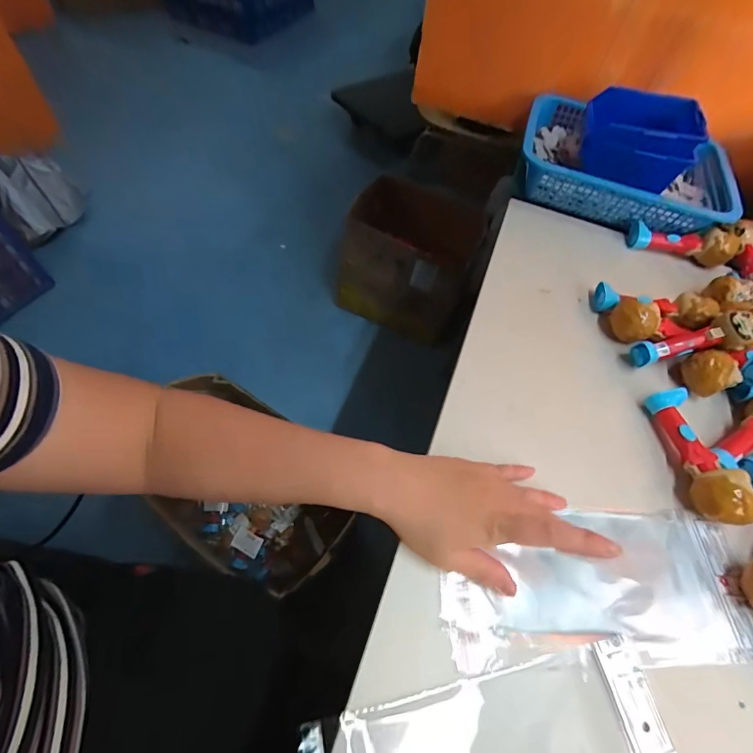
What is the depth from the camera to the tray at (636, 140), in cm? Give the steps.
Opposite edges: (581, 139), (708, 139)
True size parallel to the image plane ≈ 17.5 cm
Size in pixels = 708 - 581 = 127 px
Focal length ≈ 390 px
Distance = focal length * true size / size in pixels = 390 * 17.5 / 127 = 53.7 cm
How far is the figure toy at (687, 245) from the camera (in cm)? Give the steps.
Opposite edges: (626, 242), (746, 246)
True size parallel to the image plane ≈ 16.3 cm
Size in pixels = sqrt((746 - 626)^2 + (246 - 242)^2) = 120 px
Distance = focal length * true size / size in pixels = 390 * 16.3 / 120 = 53.0 cm
